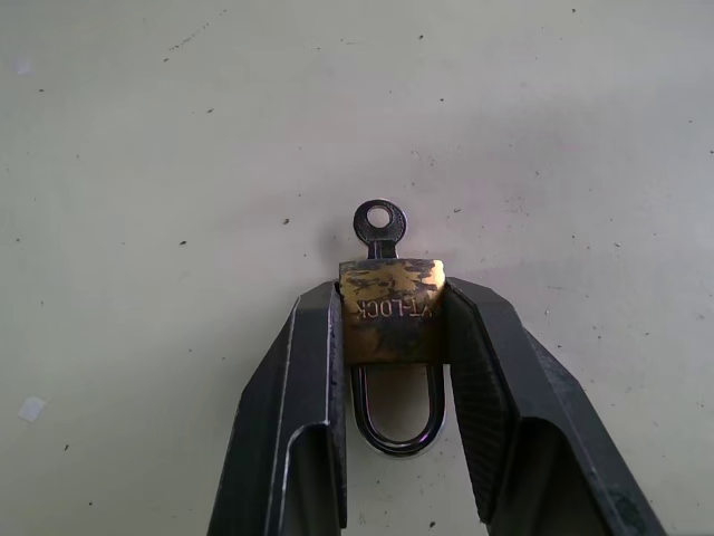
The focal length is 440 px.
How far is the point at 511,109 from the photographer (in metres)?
0.12

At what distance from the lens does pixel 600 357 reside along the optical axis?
0.10m

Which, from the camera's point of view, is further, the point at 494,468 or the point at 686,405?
the point at 686,405

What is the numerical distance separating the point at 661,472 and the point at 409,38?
129 millimetres

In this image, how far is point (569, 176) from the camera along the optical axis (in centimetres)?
11.7

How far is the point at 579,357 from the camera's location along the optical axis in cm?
10.3

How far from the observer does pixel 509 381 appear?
0.06 meters

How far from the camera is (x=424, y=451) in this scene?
0.09 metres

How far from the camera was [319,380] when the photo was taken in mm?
66

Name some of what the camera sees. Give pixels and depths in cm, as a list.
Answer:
- brass padlock (393, 309): 9.2 cm
- key (380, 223): 11.1 cm

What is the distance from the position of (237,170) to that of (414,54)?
0.206ft

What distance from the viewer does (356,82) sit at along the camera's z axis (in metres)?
0.13

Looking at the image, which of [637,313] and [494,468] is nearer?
[494,468]

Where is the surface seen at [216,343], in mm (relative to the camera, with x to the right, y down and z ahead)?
(-33, 19, 109)

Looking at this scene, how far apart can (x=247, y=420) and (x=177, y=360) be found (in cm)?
5.3

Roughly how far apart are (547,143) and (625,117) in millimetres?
24

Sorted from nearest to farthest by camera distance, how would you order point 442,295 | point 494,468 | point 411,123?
point 494,468
point 442,295
point 411,123

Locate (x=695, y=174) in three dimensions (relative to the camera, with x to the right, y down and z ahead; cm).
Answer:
(9.0, -2.4, 11.3)
